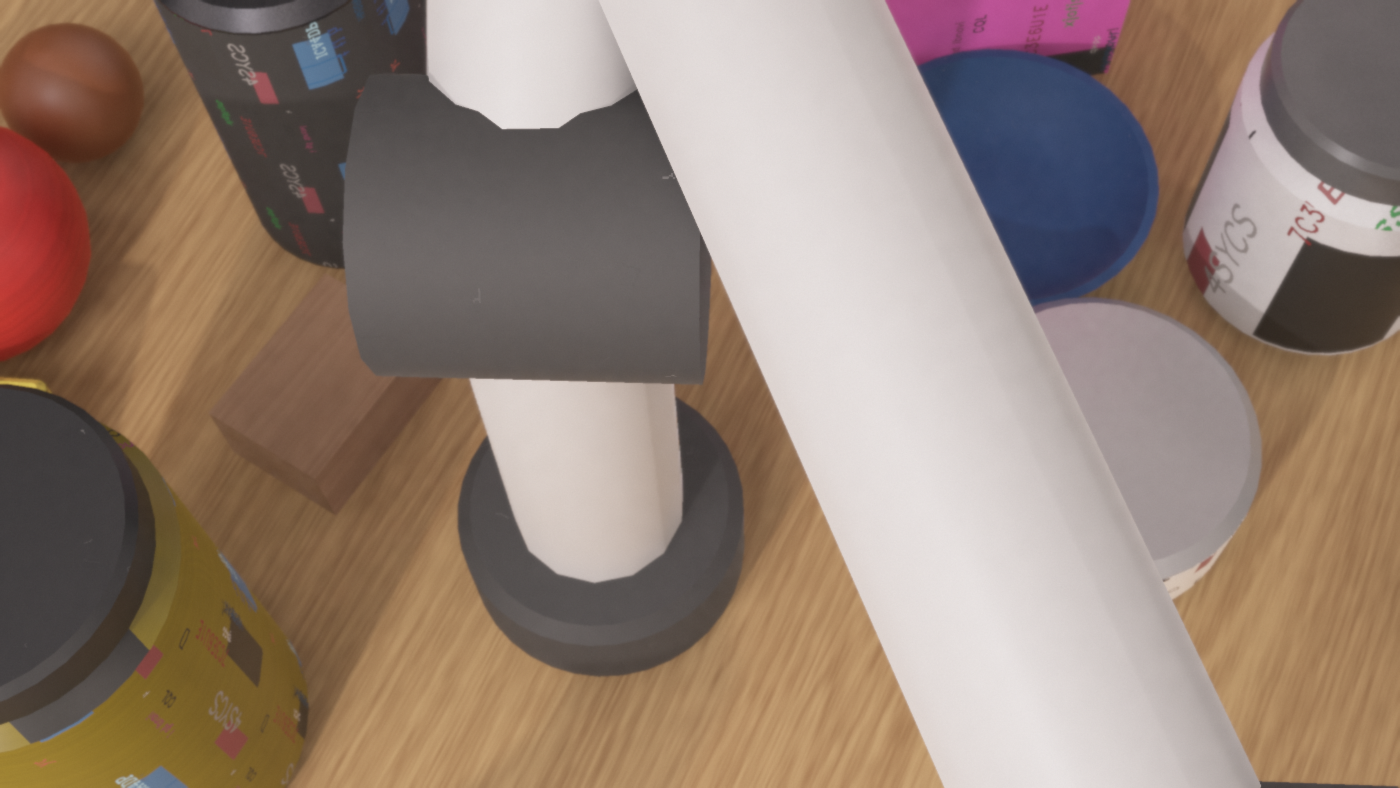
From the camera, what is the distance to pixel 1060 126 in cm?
52.7

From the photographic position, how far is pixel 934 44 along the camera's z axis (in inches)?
20.44

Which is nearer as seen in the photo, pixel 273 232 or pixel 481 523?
pixel 481 523

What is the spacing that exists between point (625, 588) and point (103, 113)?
0.224 m

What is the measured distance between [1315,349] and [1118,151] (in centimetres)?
8.2

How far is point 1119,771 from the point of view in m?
0.244

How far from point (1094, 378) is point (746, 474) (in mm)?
101

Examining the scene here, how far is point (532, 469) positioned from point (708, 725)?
11.3 cm

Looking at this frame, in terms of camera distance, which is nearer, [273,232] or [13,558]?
[13,558]

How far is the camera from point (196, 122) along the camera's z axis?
1.804 feet

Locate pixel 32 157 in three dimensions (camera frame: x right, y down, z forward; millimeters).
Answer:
(-189, -67, 483)

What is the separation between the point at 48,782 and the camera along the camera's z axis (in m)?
0.360

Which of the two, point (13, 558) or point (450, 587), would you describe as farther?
point (450, 587)

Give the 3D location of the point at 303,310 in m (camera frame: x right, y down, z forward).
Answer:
(-0.113, -0.024, 0.487)

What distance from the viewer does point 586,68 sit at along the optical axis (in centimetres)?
30.4

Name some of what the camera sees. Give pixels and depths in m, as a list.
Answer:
- block [317, 403]: 0.474 m

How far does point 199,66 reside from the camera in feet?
1.442

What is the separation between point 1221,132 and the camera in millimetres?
477
